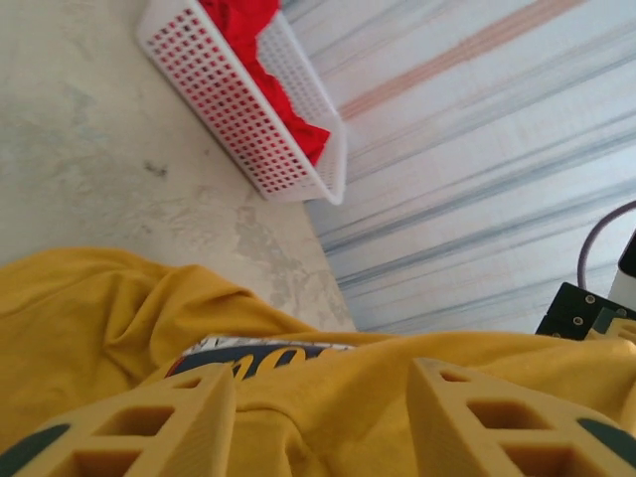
Is the basket at (238,119) left or right of the gripper, and by how much? Roughly is fine. 10 cm to the left
Still short of the basket at (238,119) after the jaws advance 22 cm straight ahead? Reply YES or NO. YES
